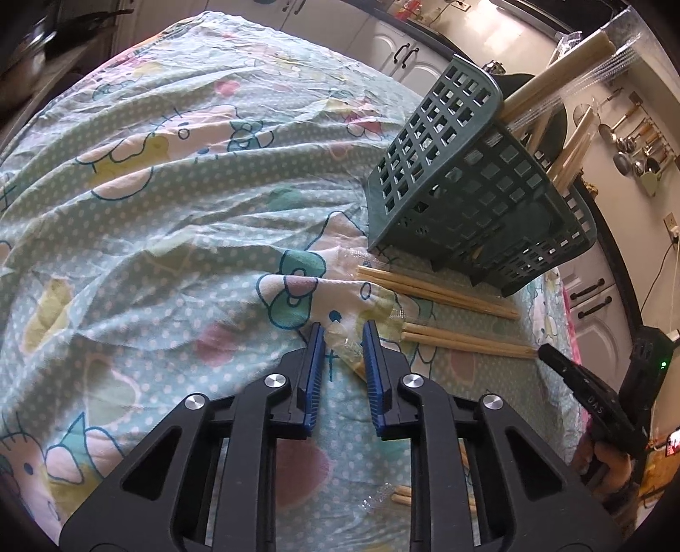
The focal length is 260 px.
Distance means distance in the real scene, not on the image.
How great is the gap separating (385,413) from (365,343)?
1.63 inches

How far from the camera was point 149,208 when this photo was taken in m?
0.103

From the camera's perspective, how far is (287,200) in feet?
0.486

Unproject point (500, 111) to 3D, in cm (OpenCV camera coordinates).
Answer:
(6.8, -6.7, 8.0)

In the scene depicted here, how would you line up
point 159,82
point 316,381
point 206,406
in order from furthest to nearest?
1. point 159,82
2. point 316,381
3. point 206,406

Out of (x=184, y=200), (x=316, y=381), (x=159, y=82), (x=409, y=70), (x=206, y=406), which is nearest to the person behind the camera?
(x=206, y=406)

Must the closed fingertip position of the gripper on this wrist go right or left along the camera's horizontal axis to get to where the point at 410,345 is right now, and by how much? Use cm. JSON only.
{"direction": "right", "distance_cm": 4.1}

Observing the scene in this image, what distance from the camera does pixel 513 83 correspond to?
0.381 ft

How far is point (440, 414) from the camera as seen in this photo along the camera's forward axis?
62 millimetres

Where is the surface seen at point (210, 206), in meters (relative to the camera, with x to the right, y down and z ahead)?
(-0.067, -0.033, 0.122)

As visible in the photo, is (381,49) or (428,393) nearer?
(428,393)

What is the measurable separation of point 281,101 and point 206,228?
157 mm

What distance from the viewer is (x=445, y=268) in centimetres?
19.3

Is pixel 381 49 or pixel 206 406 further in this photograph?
pixel 381 49

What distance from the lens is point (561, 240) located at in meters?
0.151

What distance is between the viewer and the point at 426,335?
15.0 centimetres

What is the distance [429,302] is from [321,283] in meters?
0.078

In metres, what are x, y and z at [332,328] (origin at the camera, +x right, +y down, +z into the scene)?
(-0.003, 0.028, 0.125)

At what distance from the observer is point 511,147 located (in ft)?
0.312

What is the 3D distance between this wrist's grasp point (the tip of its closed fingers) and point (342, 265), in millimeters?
40

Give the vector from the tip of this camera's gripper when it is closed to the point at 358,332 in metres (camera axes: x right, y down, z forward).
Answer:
(0.010, -0.003, -0.001)

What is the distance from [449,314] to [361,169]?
13.1cm

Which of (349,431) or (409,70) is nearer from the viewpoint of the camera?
(349,431)

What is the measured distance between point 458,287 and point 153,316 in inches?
7.82

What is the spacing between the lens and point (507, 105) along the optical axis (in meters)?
0.077

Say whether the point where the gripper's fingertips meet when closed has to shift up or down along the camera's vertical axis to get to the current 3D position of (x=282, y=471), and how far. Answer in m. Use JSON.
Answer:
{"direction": "down", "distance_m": 0.047}
